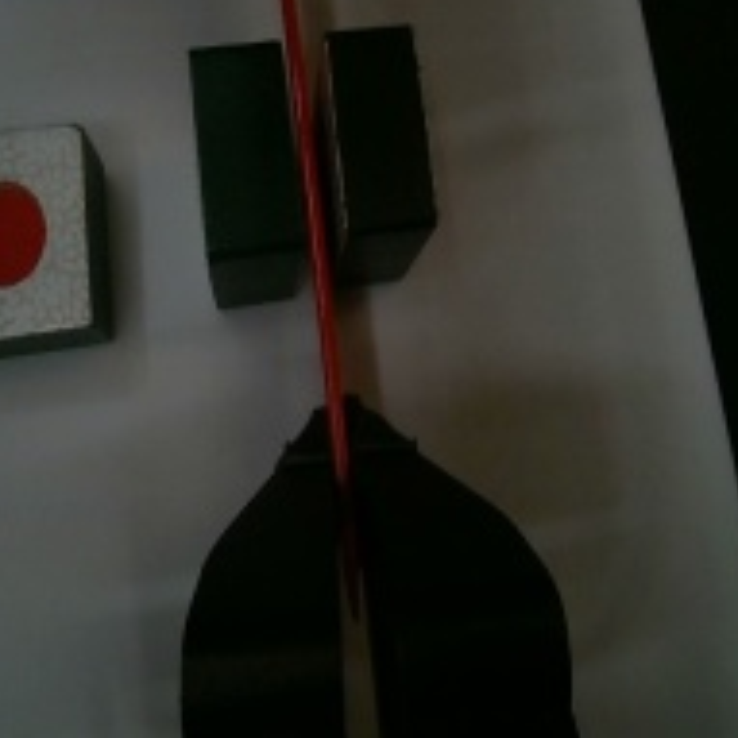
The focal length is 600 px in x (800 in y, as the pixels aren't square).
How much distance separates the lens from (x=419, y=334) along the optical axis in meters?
0.15

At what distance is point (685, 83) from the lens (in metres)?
0.16

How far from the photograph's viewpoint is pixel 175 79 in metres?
0.15

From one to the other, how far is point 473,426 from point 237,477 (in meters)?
0.06

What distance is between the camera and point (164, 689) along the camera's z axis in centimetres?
13.6

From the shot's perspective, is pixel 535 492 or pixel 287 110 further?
pixel 535 492

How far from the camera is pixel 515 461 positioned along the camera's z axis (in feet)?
0.50

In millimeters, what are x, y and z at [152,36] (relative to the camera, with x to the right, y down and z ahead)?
(-55, -63, 146)

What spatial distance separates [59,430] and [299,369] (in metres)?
0.06

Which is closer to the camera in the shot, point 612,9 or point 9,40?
point 9,40

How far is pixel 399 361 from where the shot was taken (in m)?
0.15

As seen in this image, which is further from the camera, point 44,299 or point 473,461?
point 473,461

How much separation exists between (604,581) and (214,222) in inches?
4.59

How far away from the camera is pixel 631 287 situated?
0.532 ft

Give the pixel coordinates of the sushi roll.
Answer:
[249, 160]

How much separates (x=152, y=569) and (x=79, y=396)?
36mm

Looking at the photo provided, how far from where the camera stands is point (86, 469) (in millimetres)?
137

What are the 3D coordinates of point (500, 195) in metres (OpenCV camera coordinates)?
(0.034, -0.034, 0.158)
